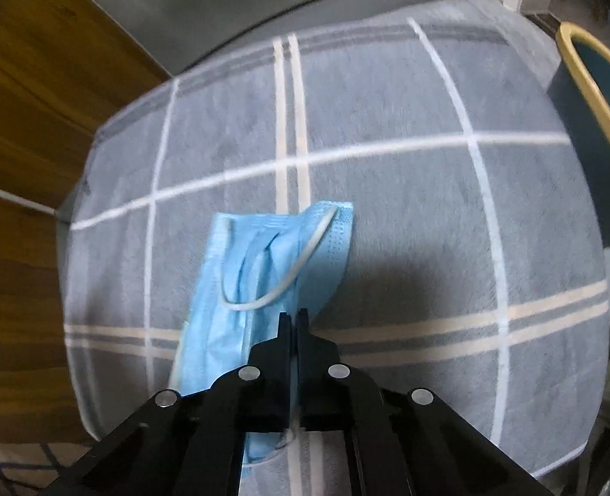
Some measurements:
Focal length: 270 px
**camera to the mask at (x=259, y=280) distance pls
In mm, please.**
132 mm

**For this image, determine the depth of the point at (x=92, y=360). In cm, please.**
18.7 cm

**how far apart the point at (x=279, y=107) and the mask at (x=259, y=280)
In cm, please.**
13.4 cm

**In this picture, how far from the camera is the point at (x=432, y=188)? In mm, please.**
145 mm

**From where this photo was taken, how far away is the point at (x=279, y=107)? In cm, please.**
18.4 cm

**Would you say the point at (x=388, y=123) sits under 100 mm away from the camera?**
No

